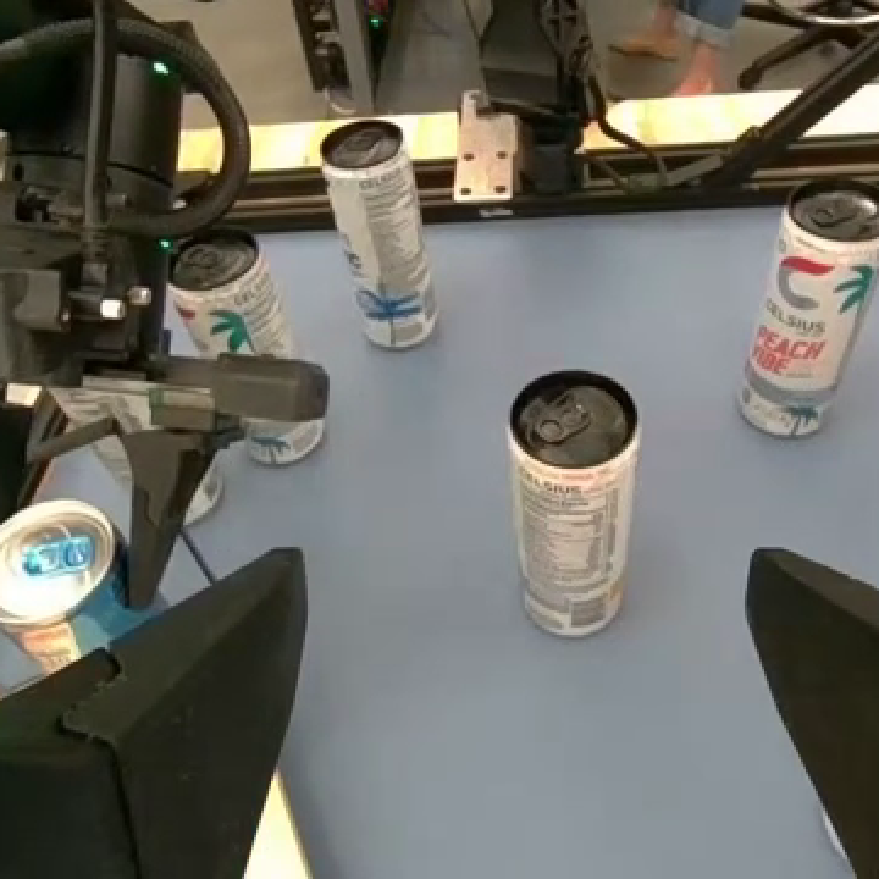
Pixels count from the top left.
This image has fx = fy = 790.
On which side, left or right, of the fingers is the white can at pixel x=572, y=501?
right
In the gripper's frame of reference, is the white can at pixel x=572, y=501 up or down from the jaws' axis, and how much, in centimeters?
down: 8.1
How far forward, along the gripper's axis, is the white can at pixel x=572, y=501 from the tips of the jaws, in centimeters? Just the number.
21.2
